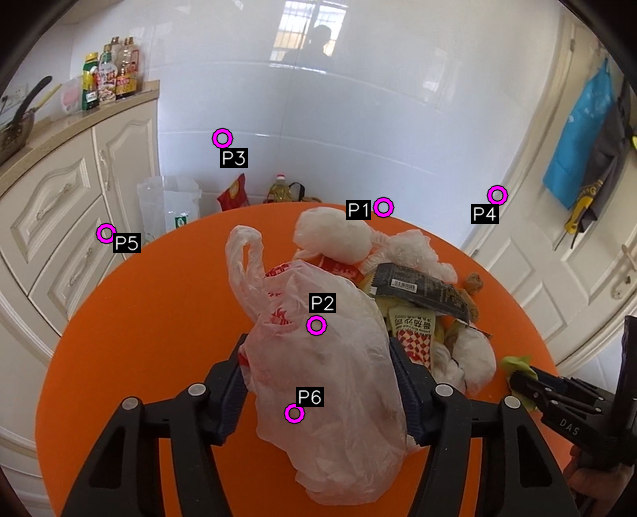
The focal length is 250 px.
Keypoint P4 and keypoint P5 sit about 1.838 m from each other.
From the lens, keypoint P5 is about 0.628 m away.
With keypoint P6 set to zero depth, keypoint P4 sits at 0.984 m.
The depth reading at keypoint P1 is 1.169 m.
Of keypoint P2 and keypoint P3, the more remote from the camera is keypoint P3.
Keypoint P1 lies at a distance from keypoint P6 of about 1.194 m.
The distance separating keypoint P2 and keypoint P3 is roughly 1.042 m.
